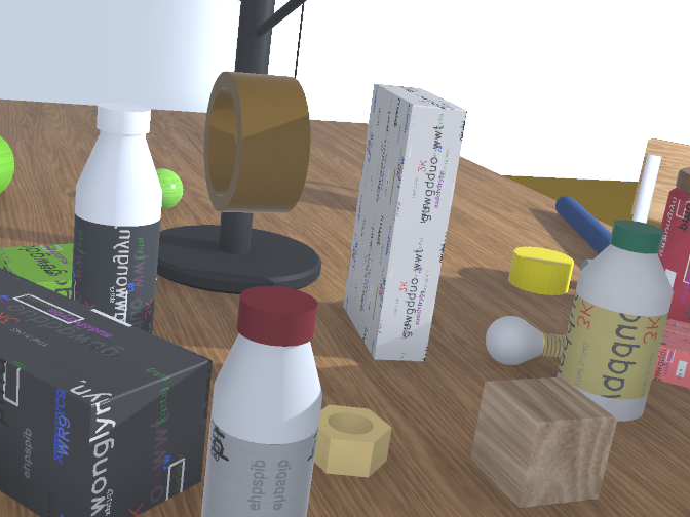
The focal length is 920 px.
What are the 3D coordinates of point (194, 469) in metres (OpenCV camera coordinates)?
(-0.073, 0.102, 0.441)

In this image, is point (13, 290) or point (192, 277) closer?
point (13, 290)

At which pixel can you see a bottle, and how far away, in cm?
[118, 220], 51.6 cm

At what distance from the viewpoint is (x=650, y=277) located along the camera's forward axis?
563mm

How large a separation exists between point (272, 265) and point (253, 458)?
409 mm

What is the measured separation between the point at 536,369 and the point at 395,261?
5.25 inches

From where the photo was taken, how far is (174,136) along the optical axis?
129.9 centimetres

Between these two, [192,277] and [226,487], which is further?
[192,277]

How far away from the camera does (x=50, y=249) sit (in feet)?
2.212

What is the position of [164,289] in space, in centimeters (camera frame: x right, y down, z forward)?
(-13.9, 2.4, 70.0)

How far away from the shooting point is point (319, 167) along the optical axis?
1.222m

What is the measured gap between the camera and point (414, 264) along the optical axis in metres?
0.607

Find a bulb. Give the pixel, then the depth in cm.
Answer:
(521, 342), 62.8 cm

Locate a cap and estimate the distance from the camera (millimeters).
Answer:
(541, 271), 809 millimeters

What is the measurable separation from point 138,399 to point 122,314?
152 millimetres

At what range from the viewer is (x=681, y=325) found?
2.294 ft

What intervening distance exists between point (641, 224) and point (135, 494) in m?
0.354

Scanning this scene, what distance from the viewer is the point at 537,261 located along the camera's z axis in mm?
812

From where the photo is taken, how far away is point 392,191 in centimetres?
60.3
